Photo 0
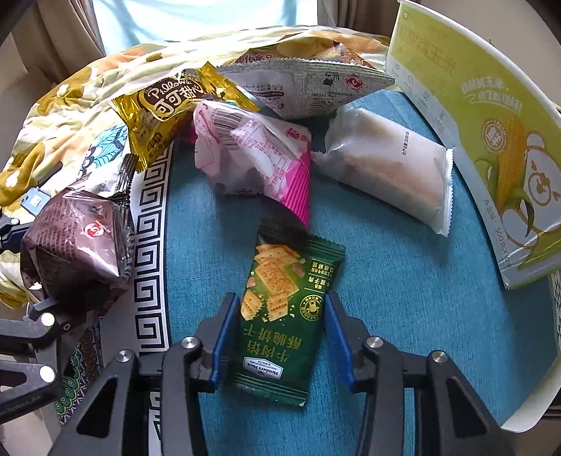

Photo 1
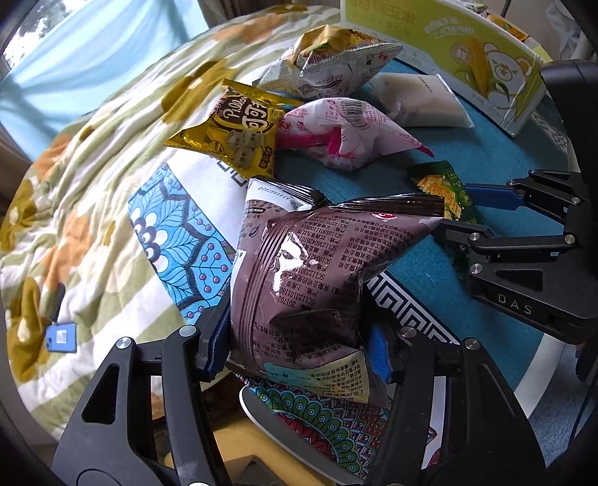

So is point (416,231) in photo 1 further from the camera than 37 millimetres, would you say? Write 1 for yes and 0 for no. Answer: 1
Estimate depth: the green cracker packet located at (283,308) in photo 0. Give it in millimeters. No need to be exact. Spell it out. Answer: One hundred fourteen millimetres.
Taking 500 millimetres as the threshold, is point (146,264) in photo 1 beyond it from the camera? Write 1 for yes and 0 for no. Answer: 0
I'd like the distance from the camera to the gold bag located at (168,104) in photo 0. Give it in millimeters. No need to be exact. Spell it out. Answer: One hundred forty-two millimetres.
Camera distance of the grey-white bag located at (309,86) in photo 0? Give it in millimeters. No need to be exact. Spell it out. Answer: One hundred thirty-seven millimetres.
